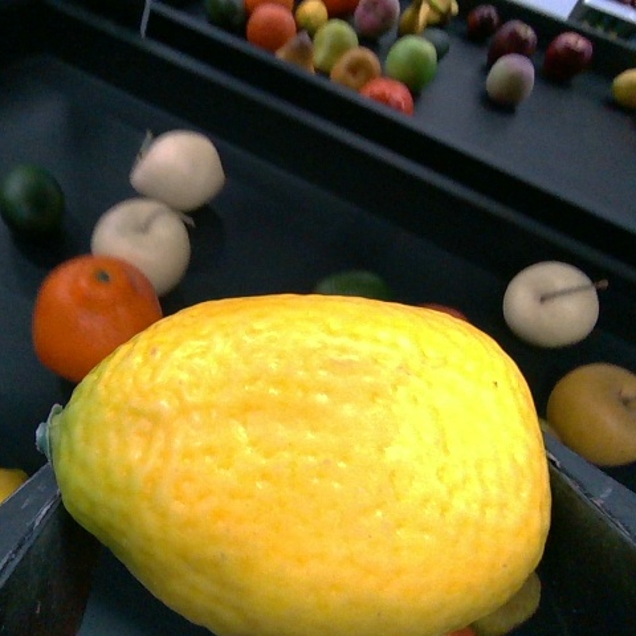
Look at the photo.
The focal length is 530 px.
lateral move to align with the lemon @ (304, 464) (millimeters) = left: 3
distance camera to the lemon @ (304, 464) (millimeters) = 65
